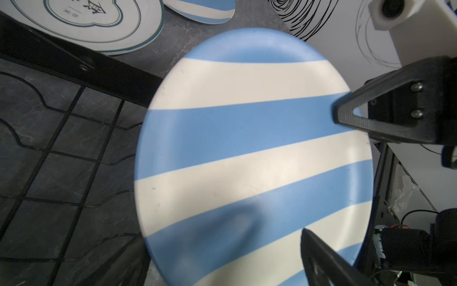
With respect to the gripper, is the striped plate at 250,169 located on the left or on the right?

right

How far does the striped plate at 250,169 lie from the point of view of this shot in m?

0.115

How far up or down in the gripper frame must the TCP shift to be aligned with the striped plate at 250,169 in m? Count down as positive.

-0.021

